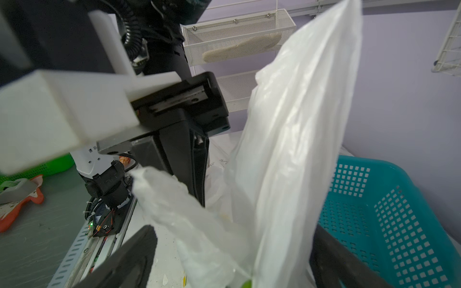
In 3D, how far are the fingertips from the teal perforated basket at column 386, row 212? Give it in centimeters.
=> 41.6 cm
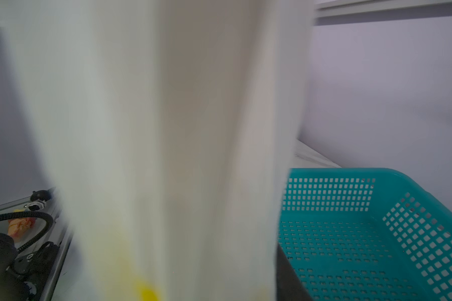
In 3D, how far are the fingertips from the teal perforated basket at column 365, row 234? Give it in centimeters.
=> 38.2 cm
